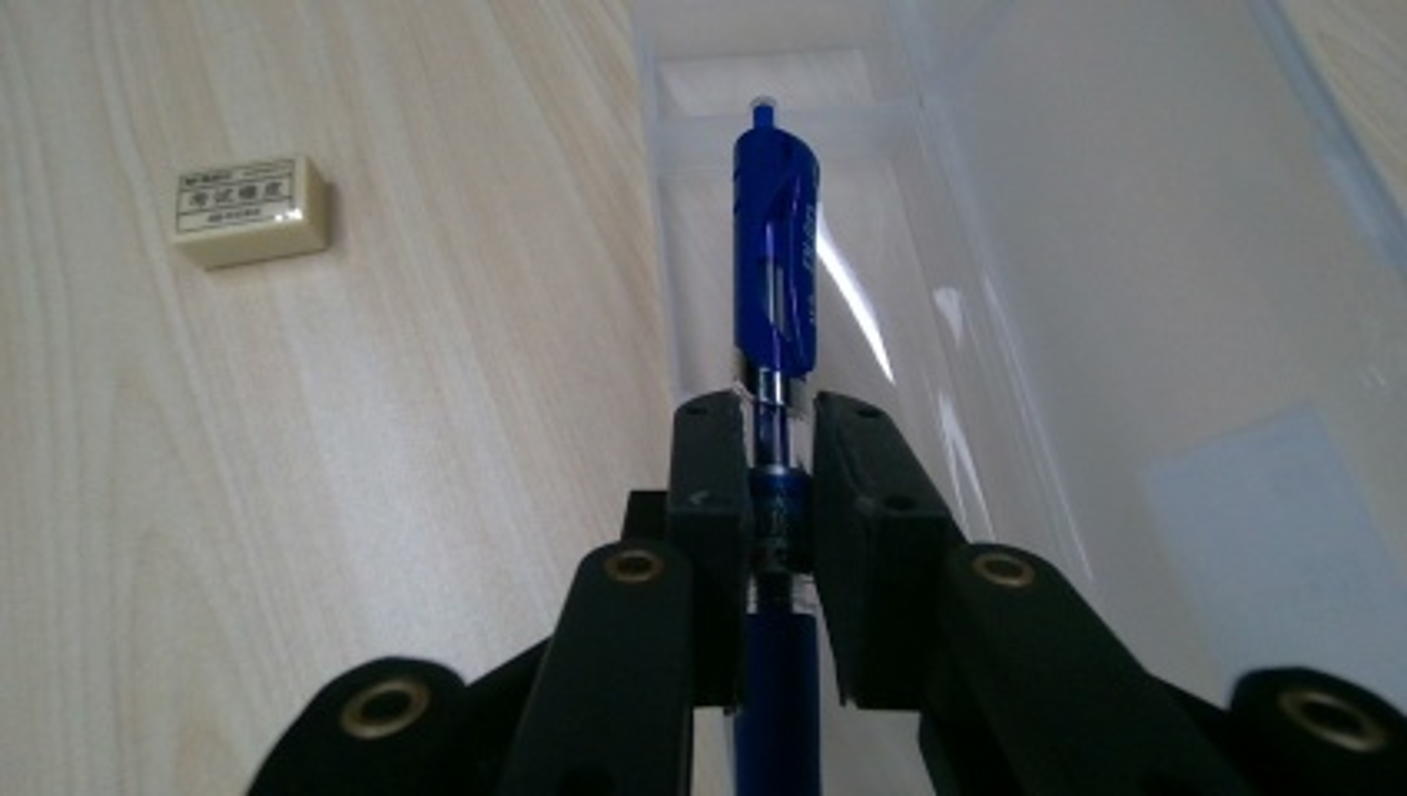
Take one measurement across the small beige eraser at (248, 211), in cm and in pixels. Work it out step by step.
Physical span ≈ 2.5 cm
Edges: (243, 162), (255, 261)
Span in the image = √((255 − 243)² + (261 − 162)²) = 100 px
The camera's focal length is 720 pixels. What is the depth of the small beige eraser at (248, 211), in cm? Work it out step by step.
Depth = focal length × physical span ÷ span in the image = 720 × 2.5 ÷ 100 = 18.0 cm
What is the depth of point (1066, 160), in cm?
14.9
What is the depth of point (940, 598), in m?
0.065
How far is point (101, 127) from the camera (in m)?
0.198
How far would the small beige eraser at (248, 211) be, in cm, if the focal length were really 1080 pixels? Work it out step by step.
Depth = focal length × physical span ÷ span in the image = 1080 × 2.5 ÷ 100 = 27.0 cm
